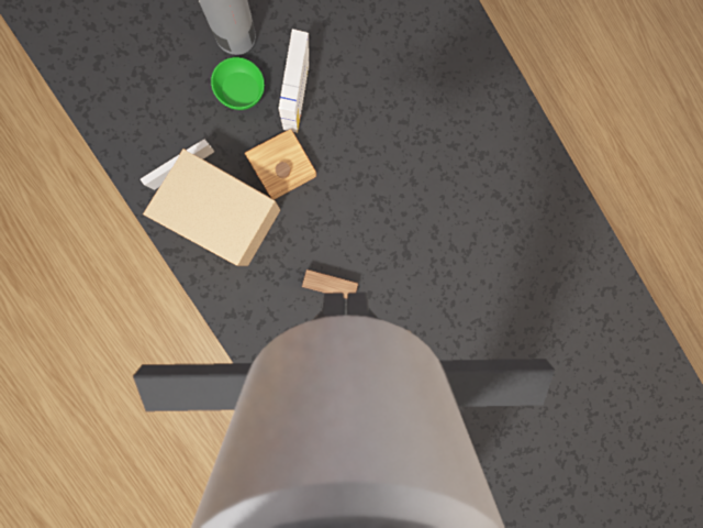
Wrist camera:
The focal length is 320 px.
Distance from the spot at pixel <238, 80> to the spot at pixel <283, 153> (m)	0.118
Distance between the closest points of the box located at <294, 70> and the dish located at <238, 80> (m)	0.031
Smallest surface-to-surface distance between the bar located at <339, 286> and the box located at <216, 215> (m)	0.071
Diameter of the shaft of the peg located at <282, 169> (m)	0.019
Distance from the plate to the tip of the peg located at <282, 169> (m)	0.009
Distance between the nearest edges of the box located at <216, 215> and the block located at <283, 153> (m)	0.007
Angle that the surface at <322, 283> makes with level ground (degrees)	0
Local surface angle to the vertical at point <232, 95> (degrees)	89
